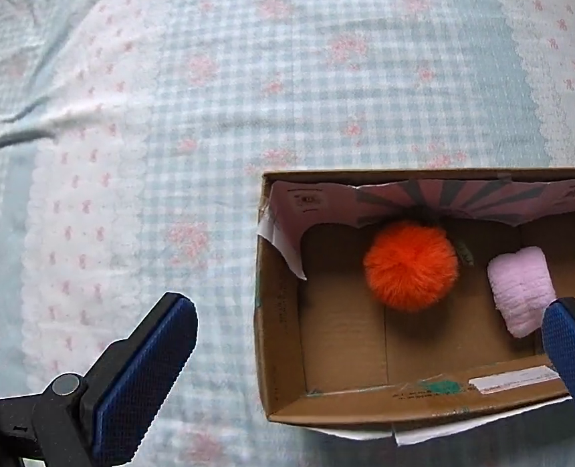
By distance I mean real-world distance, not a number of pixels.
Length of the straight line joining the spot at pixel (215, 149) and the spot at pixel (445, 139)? 24.8cm.
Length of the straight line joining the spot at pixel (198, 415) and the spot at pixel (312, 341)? 13.8cm.
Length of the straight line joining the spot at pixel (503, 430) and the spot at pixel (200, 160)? 41.2cm.
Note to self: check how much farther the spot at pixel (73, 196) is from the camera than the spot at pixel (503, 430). 14.9cm.
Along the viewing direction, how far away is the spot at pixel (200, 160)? 44.2cm.
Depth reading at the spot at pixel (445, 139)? 40.0cm.
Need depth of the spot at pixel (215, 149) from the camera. 44.3cm.
